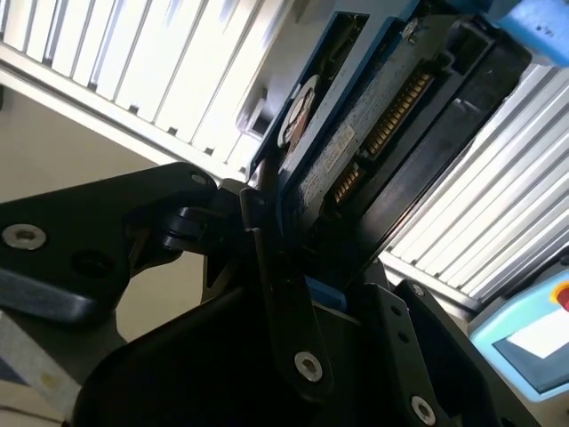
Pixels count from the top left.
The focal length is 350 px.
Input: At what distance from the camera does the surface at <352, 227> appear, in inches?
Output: 4.3in
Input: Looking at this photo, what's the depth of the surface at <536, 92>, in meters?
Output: 0.324m
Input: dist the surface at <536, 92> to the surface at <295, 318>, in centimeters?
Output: 36.6cm
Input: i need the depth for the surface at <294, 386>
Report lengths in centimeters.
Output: 6.1cm
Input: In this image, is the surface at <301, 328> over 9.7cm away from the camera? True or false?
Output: False
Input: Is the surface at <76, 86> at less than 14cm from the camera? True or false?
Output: False
